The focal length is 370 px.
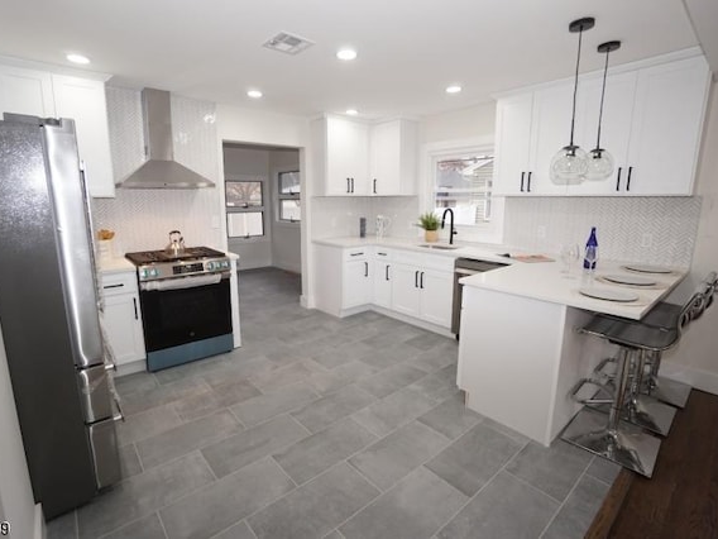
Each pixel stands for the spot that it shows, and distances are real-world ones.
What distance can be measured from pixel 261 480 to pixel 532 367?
1743 mm

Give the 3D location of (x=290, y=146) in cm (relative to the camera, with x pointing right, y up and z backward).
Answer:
(-87, 156, -470)

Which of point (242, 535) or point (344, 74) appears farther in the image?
point (344, 74)

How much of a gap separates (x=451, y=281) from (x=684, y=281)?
6.07 ft

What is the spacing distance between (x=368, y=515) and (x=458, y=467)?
0.62 meters

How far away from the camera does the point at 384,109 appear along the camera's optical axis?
4298mm

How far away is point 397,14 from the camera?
2065mm

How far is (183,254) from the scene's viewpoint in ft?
11.4

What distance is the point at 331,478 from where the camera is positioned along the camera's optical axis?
2058 millimetres

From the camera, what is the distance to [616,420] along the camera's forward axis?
2375 mm

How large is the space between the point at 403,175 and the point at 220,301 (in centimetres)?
270

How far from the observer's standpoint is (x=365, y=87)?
346 cm

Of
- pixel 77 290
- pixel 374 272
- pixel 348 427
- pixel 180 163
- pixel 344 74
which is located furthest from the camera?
pixel 374 272

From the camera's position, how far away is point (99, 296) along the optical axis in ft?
6.23

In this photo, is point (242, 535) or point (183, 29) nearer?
point (242, 535)

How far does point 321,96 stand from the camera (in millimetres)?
3753

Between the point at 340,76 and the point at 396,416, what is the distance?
2710 millimetres

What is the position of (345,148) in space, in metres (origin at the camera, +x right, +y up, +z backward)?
(-0.17, 1.54, -4.77)

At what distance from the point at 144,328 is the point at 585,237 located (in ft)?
13.2

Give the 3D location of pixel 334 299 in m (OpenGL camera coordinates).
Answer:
(-0.32, -0.38, -4.77)

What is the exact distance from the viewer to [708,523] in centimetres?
190

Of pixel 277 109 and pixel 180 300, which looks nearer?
pixel 180 300

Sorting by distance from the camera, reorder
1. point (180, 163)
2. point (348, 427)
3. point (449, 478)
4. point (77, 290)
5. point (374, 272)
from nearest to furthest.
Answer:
1. point (77, 290)
2. point (449, 478)
3. point (348, 427)
4. point (180, 163)
5. point (374, 272)
